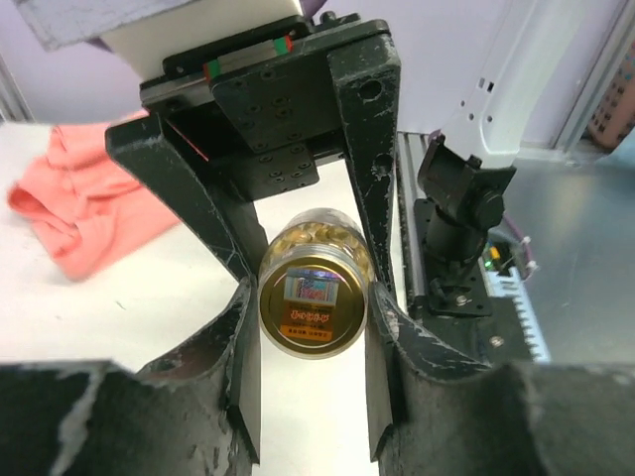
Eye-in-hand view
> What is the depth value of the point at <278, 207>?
540 millimetres
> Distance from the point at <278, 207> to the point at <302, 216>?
358 millimetres
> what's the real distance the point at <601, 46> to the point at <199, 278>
670 millimetres
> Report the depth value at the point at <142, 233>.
479 millimetres
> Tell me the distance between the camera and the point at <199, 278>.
441 millimetres
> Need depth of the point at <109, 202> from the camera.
491 millimetres
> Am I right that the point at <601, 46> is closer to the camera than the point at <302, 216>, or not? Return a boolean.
false
